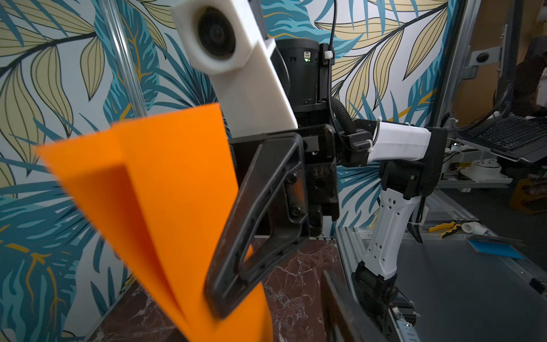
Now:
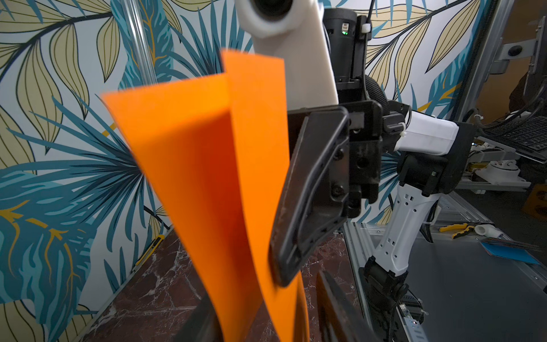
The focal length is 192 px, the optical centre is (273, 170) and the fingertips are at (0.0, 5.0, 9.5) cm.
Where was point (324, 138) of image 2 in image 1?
[273, 166]
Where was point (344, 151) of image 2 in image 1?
[297, 175]
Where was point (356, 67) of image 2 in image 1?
[322, 89]
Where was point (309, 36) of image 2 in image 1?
[259, 72]
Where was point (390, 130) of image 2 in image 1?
[357, 148]
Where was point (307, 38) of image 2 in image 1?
[257, 73]
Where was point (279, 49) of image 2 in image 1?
[234, 83]
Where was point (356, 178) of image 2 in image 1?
[315, 198]
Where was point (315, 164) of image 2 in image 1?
[261, 192]
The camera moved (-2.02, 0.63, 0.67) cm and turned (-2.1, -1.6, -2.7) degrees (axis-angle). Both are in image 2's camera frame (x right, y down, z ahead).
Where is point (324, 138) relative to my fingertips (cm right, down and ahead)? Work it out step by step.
Same point in image 1: (273, 166)
Lens distortion: small
Without the rotation = (273, 166) rotated by (2.1, 1.6, 2.7) degrees = (279, 159)
Disparity in x = 279 - 324 = -45 px
Pixels from centre = 279 - 273 = 6 px
Depth = (focal length * move right - pixels from centre * move ahead) / disparity = (192 * (-2.02) - 6 * 0.67) / (-45) = (-387.84 - 4.02) / (-45) = -391.86 / (-45) = 8.7 cm
Right of the camera ≈ 2.4 cm
Down from the camera ≈ -1.3 cm
From the fingertips = (right, down, depth) - fingertips = (2.4, -1.3, 8.7) - (0.0, 5.0, 9.5) = (2.4, -6.3, -0.8) cm
Is that point where the fingertips would close? no
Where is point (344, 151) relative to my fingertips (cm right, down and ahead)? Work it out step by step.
Same point in image 1: (297, 175)
Lens distortion: small
Without the rotation = (297, 175) rotated by (2.1, 1.6, 2.7) degrees = (302, 169)
Disparity in x = 302 - 344 = -42 px
Pixels from centre = 302 - 273 = 29 px
Depth = (focal length * move right - pixels from centre * move ahead) / disparity = (192 * (-2.02) - 29 * 0.67) / (-42) = (-387.84 - 19.43) / (-42) = -407.27 / (-42) = 9.7 cm
Right of the camera = (x - centre x) * depth / focal length = (344 - 273) * 9.7 / 192 = 3.6 cm
Down from the camera = (y - centre y) * depth / focal length = (151 - 170) * 9.7 / 192 = -1.0 cm
From the fingertips = (right, down, depth) - fingertips = (3.6, -1.0, 9.7) - (0.0, 5.0, 9.5) = (3.6, -6.0, 0.2) cm
Is that point where the fingertips would close? no
